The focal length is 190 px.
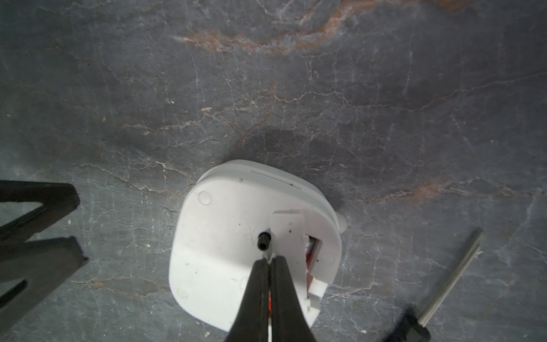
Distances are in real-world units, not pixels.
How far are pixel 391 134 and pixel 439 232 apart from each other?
2.83 inches

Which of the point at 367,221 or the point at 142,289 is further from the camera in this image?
the point at 142,289

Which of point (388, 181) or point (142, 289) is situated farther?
point (142, 289)

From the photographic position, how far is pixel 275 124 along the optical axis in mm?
126

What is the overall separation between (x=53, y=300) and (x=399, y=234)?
30.3 cm

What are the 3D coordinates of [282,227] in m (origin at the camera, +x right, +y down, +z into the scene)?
(0.007, 0.030, 0.098)

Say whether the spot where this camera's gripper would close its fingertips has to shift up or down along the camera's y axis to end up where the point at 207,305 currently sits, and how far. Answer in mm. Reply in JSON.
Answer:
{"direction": "down", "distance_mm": 25}

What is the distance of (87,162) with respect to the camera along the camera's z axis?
0.146 metres

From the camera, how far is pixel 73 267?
0.085m

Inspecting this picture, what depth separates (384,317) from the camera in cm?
14.5

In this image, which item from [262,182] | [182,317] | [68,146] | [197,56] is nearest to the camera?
[262,182]

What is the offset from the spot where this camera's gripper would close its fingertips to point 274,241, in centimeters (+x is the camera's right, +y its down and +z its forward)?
(0.2, -1.4, 0.4)

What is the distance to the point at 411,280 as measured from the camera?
0.137 metres

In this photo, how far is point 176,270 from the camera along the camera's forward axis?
10.8 cm

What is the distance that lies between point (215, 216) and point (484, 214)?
0.168 m

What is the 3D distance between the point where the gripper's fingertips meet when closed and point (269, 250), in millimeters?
10

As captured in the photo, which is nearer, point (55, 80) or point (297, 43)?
point (297, 43)

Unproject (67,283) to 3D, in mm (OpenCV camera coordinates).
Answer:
(-182, 100, 172)

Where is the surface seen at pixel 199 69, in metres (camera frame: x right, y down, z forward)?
(-0.045, -0.058, 0.124)

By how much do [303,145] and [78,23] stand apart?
16.7 centimetres

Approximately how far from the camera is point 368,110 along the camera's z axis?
118 mm

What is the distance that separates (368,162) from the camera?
0.124 metres

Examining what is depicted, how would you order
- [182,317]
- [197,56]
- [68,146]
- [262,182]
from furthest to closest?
[182,317]
[68,146]
[197,56]
[262,182]

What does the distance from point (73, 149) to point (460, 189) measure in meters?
0.273

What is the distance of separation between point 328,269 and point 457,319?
4.86 inches

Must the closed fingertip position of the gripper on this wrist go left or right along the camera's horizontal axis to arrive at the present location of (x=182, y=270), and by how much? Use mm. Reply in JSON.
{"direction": "left", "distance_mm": 50}

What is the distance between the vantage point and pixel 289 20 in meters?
0.113
